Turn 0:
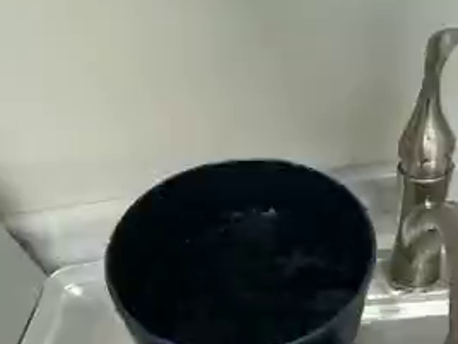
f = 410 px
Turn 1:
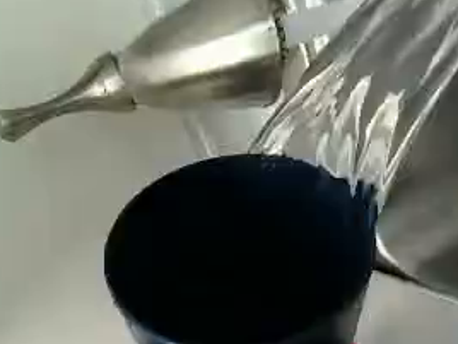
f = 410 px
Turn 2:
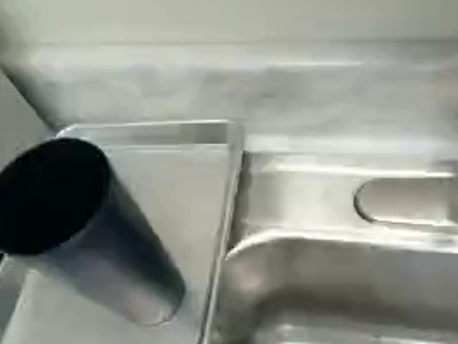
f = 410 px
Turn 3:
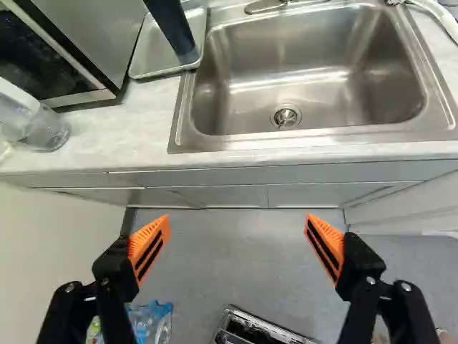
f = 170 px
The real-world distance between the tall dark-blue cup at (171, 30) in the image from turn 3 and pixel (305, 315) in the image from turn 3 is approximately 111.9 centimetres.
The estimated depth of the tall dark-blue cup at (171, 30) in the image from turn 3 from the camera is 34.2 centimetres.
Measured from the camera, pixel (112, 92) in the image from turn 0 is 47.9 centimetres away.
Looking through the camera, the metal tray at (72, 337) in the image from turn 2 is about 37.7 centimetres away.
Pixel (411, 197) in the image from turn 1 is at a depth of 44.5 centimetres.
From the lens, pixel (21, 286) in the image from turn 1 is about 43.3 centimetres away.
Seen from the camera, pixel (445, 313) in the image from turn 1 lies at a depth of 37.1 centimetres.
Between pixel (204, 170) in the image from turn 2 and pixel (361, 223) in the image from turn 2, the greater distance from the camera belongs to pixel (204, 170) in the image from turn 2.
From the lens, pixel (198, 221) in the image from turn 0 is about 15.5 centimetres away.
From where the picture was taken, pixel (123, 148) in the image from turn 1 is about 48.1 centimetres away.
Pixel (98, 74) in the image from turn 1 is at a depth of 35.8 centimetres.
